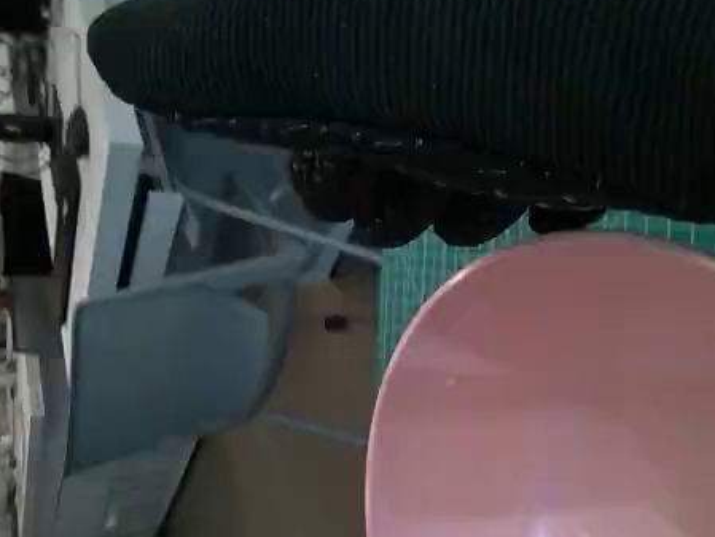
Prompt: How much is the distance from the spot at pixel (688, 536) to the spot at pixel (15, 246)?
[a] 2.645 m
[b] 4.185 m
[c] 1.672 m
[d] 6.622 m
Response: c

Prompt: please estimate depth for the spot at pixel (688, 536)
[a] 0.134 m
[b] 0.220 m
Response: a

Prompt: Compute the depth of the spot at pixel (389, 486) in camera coordinates.
[a] 0.164 m
[b] 0.283 m
Response: a

Prompt: How far apart are the spot at pixel (433, 258) and the spot at pixel (687, 497) in real space, point to point?
[a] 0.593 m
[b] 0.359 m
Response: b

Prompt: The spot at pixel (698, 464) from the spot at pixel (389, 486), distance?
[a] 0.143 m
[b] 0.074 m
Response: b

Prompt: Estimate how far from the lens the spot at pixel (698, 464) is.
[a] 0.131 m
[b] 0.043 m
[c] 0.075 m
Response: a

Prompt: Quick one: depth of the spot at pixel (433, 258)?
[a] 0.944 m
[b] 0.488 m
Response: b

